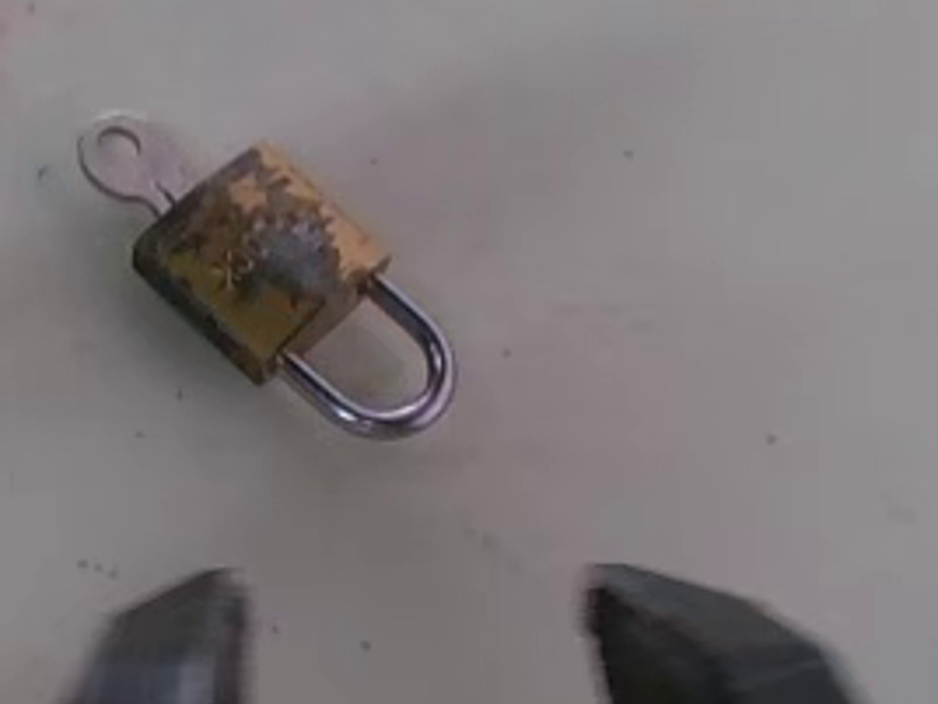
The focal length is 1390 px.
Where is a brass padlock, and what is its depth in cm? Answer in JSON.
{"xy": [250, 250], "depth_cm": 16.3}
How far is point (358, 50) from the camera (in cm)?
19.3
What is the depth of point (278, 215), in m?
0.164
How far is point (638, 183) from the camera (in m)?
0.192
